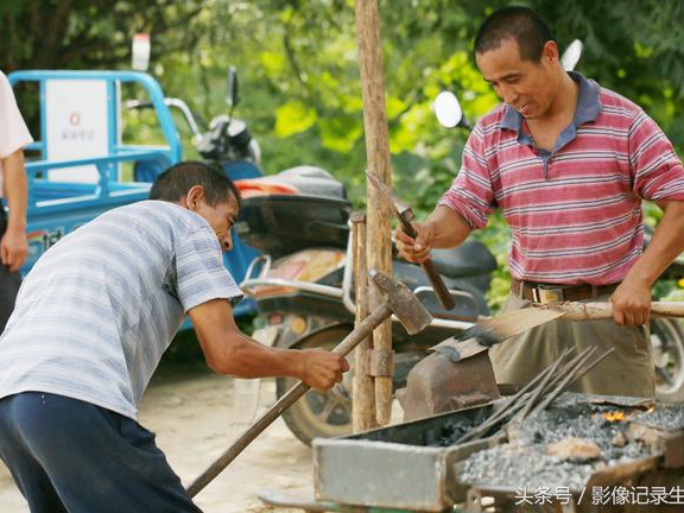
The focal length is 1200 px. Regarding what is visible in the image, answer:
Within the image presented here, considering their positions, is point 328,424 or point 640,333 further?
point 328,424

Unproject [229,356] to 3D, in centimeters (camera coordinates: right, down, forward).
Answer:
(-32, 28, 339)

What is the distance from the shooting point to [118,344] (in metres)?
3.33

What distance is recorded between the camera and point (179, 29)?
11106 millimetres

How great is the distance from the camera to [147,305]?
343 cm

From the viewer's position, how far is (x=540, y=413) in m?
3.51

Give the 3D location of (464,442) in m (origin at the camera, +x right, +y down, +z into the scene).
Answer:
(0.34, 0.52, 3.37)

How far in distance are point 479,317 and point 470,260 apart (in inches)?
16.2

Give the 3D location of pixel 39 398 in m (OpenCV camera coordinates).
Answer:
(-0.81, 0.38, 3.21)

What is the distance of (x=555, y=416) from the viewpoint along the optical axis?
3540 mm

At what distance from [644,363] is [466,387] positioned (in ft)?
2.35

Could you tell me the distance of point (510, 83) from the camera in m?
4.06

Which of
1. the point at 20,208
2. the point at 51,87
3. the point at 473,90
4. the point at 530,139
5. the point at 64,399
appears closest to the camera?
the point at 64,399

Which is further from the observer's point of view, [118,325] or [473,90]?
[473,90]

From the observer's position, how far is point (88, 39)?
10316 mm

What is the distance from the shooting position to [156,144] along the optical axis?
12.1 m

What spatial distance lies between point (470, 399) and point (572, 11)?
5.36 m

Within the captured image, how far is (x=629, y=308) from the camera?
145 inches

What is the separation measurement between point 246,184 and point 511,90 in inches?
98.7

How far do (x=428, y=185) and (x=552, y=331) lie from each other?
5111 millimetres

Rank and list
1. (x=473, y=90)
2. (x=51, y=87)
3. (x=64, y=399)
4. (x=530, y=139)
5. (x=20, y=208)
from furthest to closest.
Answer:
1. (x=473, y=90)
2. (x=51, y=87)
3. (x=20, y=208)
4. (x=530, y=139)
5. (x=64, y=399)

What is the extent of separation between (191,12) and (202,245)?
7.92m

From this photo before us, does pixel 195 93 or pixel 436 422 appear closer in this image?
pixel 436 422
